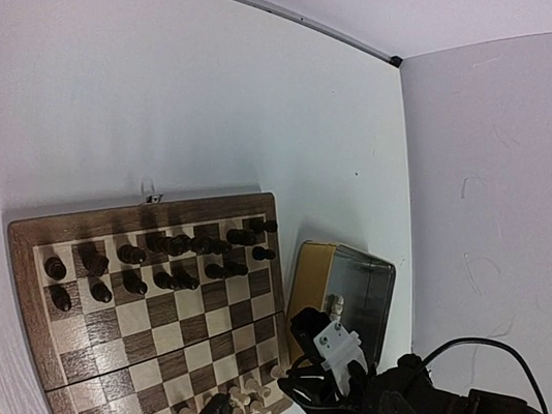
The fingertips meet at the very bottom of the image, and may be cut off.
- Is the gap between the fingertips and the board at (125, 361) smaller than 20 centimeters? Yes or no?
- No.
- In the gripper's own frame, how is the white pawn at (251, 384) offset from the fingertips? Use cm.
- Left 6.8 centimeters, then down 24.0 centimeters, then forward 20.7 centimeters.
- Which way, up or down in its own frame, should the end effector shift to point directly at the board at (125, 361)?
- Down.
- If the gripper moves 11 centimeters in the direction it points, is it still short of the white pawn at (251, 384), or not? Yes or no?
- Yes.
